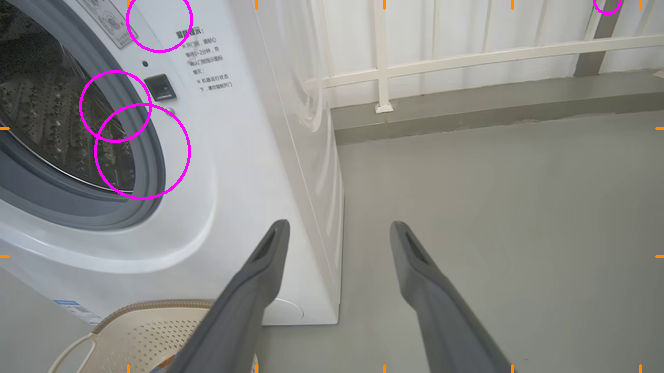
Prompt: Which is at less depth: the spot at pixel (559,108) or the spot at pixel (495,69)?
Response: The spot at pixel (559,108)

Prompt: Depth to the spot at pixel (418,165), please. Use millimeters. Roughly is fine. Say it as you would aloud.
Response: Eight hundred forty-four millimetres

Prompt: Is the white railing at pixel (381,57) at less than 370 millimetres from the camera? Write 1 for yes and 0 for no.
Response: 0

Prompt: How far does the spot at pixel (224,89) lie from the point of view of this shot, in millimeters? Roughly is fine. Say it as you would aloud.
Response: Two hundred ten millimetres

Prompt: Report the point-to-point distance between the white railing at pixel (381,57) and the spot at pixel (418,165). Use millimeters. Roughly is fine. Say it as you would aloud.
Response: Four hundred eleven millimetres

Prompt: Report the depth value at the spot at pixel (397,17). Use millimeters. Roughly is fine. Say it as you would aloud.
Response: Eight hundred seventy-nine millimetres

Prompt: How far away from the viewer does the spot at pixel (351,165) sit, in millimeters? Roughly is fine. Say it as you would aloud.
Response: Nine hundred twenty-one millimetres

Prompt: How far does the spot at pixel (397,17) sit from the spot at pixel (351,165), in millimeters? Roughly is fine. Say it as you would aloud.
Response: Five hundred thirty-nine millimetres

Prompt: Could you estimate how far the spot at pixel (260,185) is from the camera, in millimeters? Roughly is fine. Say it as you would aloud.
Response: Two hundred seventy-one millimetres

